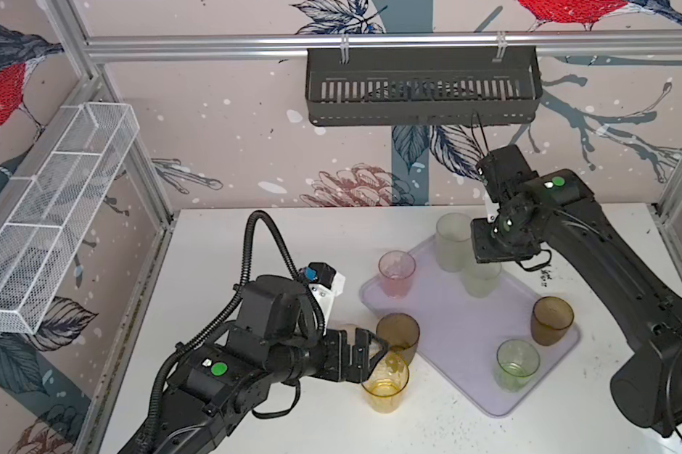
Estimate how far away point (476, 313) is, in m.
1.07
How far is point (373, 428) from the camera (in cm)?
90.6
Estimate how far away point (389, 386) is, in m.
0.94
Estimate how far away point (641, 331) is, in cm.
53.8
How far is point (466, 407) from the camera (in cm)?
92.4
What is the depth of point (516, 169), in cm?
70.8
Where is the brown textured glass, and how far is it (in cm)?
(552, 316), 99.6 cm
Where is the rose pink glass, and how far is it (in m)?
(395, 268), 1.082 m
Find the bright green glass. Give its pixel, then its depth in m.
(516, 363), 0.963 m
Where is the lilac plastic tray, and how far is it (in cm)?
(460, 326), 100.5 cm
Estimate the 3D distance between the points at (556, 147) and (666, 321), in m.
0.69
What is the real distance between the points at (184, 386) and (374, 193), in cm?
79.4
